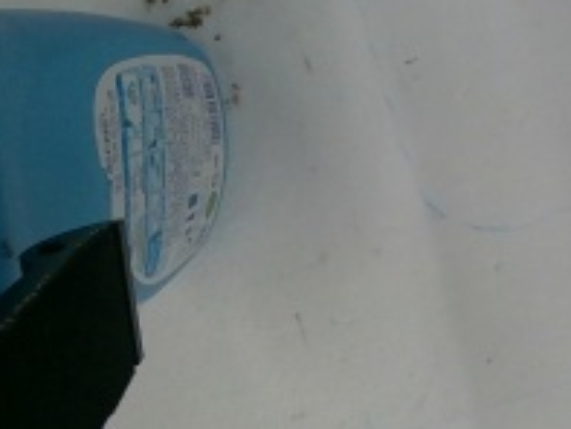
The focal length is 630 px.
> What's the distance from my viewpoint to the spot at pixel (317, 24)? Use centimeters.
24.0
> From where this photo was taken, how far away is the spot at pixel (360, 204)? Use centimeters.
25.3
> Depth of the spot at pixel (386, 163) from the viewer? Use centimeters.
24.8
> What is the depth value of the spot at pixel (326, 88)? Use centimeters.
24.5
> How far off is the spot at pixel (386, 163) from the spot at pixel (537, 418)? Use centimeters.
12.9
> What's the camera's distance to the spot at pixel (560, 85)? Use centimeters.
23.3
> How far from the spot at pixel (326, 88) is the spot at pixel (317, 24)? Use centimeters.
2.4
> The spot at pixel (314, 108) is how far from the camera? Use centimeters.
24.7
